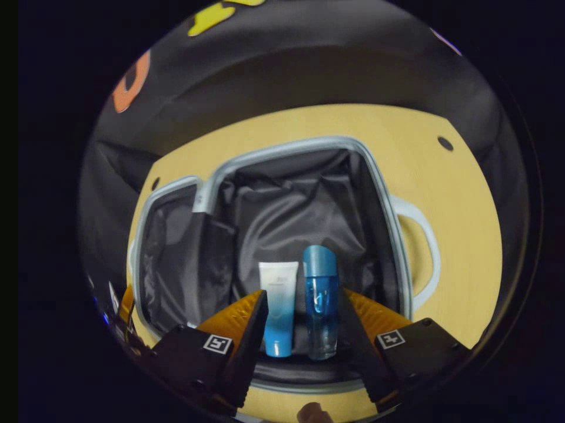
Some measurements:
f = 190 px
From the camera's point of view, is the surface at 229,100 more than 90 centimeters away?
no
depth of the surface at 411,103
The camera depth at the surface at 411,103 is 36.6 centimeters.
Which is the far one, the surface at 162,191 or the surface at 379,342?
Of the pair the surface at 162,191 and the surface at 379,342, the one farther out is the surface at 162,191.
